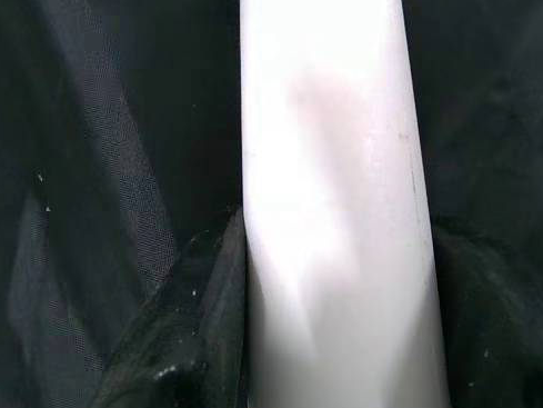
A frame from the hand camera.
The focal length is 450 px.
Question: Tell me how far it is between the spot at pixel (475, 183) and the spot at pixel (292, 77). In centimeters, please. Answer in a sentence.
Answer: I get 5.4 centimetres.

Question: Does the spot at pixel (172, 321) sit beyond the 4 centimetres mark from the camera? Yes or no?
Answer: yes

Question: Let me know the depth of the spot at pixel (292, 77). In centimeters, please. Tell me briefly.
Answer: 8.0 centimetres from the camera.

